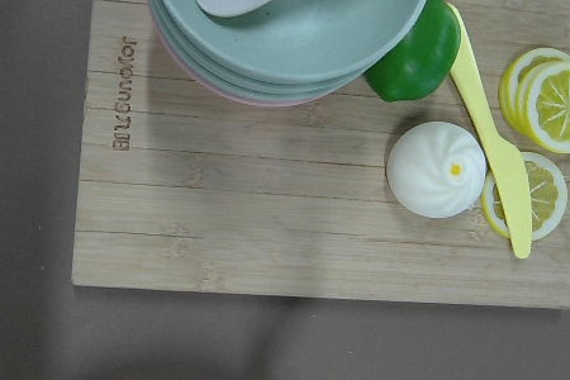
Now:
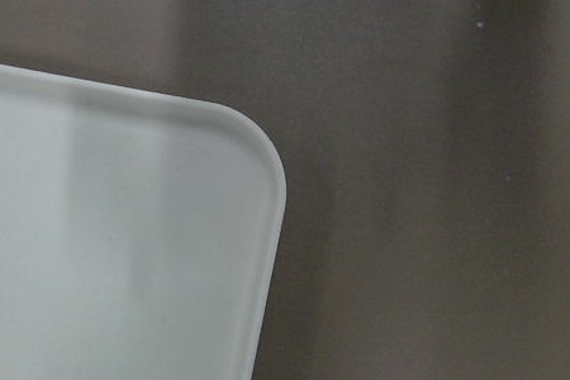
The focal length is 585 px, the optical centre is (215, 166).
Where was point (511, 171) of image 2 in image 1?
out of view
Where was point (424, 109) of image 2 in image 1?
out of view
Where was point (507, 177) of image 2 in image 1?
out of view
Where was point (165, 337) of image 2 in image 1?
out of view
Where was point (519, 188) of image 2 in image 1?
out of view
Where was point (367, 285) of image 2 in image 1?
out of view
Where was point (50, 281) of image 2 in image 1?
out of view
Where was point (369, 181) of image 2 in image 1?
out of view
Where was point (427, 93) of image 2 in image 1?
out of view
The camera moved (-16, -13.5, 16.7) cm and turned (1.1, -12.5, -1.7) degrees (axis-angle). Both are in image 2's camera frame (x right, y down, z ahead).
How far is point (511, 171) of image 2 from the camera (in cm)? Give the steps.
In image 1: out of view, so can't triangulate
Estimated depth ≈ 22.2 cm
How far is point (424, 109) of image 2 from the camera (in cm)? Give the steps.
In image 1: out of view, so can't triangulate
Estimated depth ≈ 22.7 cm
